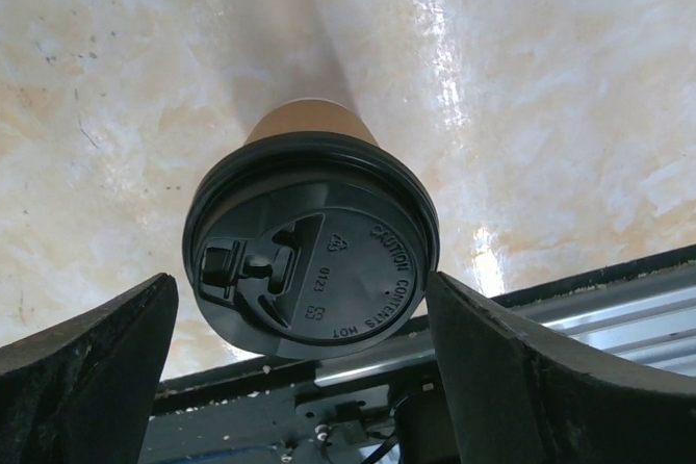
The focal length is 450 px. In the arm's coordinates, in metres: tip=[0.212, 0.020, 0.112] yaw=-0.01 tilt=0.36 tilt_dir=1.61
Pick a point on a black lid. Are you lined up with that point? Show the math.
Black lid: at (311, 246)
Where the gripper would land: (301, 276)
Error right in the image ≈ 0.003 m
Error up in the image ≈ 0.012 m
Image right, in the arm's axes = (cos(yaw), sin(yaw)) = (cos(-0.01), sin(-0.01)) = (1.000, -0.010)
Image up, in the arm's axes = (-sin(yaw), cos(yaw)) = (0.010, 1.000)
Move = error right × image right + error up × image up = 0.003 × (1.000, -0.010) + 0.012 × (0.010, 1.000) = (0.003, 0.012) m
New position = tip + move = (0.212, 0.020) + (0.003, 0.012) = (0.215, 0.032) m
Distance to move = √(0.003² + 0.012²) = 0.012 m
Lined up (within 0.02 m)? 0.012 < 0.02, so yes
